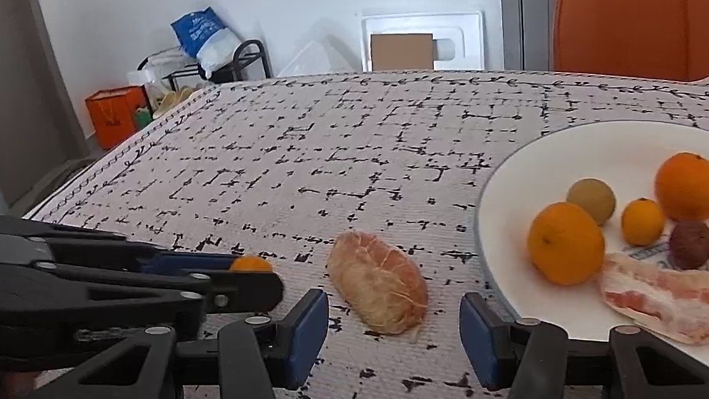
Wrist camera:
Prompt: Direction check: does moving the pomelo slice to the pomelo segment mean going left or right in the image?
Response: left

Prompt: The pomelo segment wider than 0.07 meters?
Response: no

